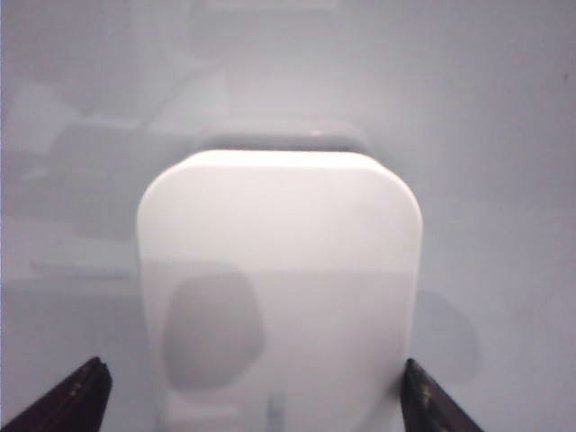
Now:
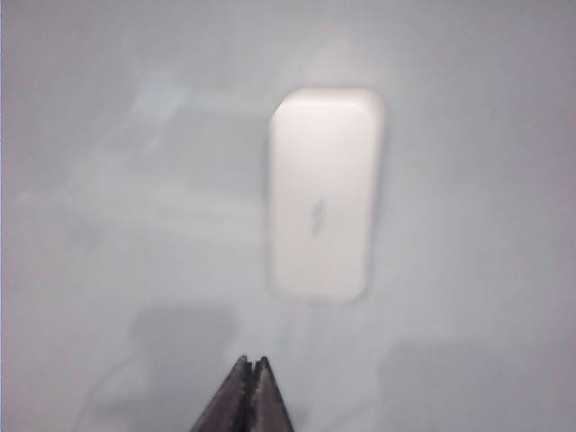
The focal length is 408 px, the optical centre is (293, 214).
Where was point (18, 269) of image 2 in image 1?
out of view
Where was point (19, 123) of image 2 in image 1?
out of view
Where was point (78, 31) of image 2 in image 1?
out of view
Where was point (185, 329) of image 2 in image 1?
out of view
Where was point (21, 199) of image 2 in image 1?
out of view
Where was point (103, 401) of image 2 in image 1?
out of view
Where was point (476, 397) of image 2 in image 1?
out of view
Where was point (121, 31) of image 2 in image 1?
out of view
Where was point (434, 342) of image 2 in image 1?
out of view
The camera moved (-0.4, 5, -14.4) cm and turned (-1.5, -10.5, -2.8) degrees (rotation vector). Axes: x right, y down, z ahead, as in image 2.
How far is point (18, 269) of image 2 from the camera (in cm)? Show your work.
Match in image 1: out of view, so can't triangulate
Estimated depth ≈ 31.8 cm
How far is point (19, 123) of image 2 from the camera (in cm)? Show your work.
Match in image 1: out of view, so can't triangulate
Estimated depth ≈ 27.3 cm
